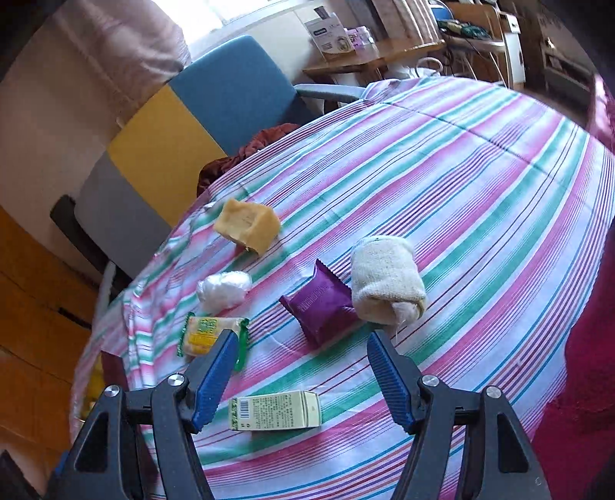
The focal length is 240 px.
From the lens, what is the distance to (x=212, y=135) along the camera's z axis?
750mm

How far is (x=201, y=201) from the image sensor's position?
0.460 m

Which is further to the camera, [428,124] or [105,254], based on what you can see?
[105,254]

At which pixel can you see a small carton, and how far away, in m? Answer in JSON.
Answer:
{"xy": [274, 410], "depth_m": 0.155}

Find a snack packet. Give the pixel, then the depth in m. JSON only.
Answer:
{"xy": [208, 334], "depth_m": 0.247}

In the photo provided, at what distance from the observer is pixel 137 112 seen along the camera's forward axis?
61.9cm

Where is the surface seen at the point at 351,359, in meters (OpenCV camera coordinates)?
(0.040, 0.075, 0.183)

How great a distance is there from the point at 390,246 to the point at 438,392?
129 mm

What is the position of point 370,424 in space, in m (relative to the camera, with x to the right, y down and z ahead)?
(0.051, 0.118, 0.144)

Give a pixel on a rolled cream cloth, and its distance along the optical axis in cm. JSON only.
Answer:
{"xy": [386, 278], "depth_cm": 15.9}

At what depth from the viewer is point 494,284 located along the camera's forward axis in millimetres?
149

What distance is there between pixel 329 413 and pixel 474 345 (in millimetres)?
126

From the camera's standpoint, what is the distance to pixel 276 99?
735 mm

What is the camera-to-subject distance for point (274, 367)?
0.212m

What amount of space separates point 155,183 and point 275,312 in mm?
866

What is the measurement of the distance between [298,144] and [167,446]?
1.552ft

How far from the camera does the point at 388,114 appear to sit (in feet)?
1.150

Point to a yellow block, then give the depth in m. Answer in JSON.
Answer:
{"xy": [248, 224], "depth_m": 0.286}

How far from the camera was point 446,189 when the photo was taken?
22.1 centimetres

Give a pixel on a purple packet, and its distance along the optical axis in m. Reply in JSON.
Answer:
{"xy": [322, 304], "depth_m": 0.190}

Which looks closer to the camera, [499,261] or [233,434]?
[499,261]

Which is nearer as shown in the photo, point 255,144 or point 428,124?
point 428,124

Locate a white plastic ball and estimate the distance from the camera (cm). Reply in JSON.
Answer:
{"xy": [224, 289], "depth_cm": 26.0}
